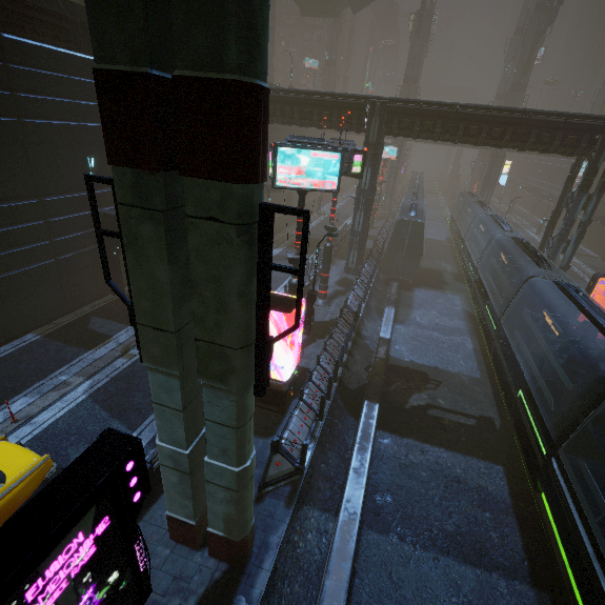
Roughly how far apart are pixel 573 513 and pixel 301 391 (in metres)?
8.38

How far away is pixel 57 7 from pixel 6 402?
16.8 meters

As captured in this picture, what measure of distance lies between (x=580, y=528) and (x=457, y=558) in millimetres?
3613

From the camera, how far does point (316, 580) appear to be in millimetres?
9081

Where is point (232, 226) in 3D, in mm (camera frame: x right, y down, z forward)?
(-936, -1008, 4551)

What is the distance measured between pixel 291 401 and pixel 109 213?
45.5 feet

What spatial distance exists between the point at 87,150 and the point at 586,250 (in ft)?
173

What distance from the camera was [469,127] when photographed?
20278mm

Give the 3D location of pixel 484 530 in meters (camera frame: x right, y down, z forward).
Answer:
(5.93, 7.43, 10.65)

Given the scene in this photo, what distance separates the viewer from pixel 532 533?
1067 centimetres

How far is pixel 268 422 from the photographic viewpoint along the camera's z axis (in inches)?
498

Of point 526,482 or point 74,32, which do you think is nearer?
point 526,482

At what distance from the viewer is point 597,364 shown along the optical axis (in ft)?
39.0

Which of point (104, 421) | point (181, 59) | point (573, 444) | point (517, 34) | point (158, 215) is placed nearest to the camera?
point (181, 59)

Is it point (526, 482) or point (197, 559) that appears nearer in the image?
point (197, 559)

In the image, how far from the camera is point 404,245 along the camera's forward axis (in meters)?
26.0

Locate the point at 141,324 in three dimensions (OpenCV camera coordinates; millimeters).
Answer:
(-2747, 386, 5849)

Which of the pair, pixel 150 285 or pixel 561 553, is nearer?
pixel 150 285

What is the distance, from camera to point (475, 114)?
19.7 meters

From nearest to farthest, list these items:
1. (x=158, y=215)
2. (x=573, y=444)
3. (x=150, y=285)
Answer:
(x=158, y=215) < (x=150, y=285) < (x=573, y=444)

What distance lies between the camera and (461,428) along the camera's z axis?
14.5m

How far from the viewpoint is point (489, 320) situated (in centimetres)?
1880

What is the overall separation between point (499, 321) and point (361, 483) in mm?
11541
